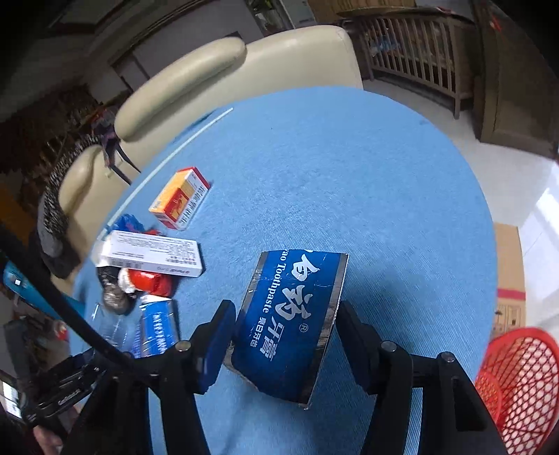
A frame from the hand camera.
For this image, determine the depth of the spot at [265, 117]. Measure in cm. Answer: The depth is 39.2 centimeters.
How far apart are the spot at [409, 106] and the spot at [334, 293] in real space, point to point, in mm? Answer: Estimated: 1960 millimeters.
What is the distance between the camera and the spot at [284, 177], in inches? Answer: About 9.9 inches.
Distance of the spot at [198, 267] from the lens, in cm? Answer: Depth: 21.2 centimeters.
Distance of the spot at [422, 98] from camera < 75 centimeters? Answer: No.
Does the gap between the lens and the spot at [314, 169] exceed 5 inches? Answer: Yes.
